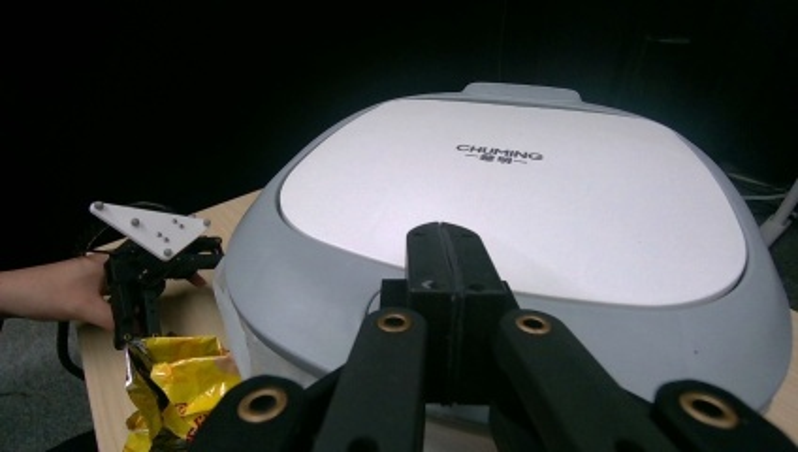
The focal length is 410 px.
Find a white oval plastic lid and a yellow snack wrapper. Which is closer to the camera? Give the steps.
White oval plastic lid: pixel (591, 202), depth ≈ 14.4 cm
Yellow snack wrapper: pixel (183, 375), depth ≈ 29.5 cm
Depths: 14.4 < 29.5
Closer: white oval plastic lid
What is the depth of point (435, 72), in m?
1.247
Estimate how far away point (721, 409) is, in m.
0.053
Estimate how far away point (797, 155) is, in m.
1.738
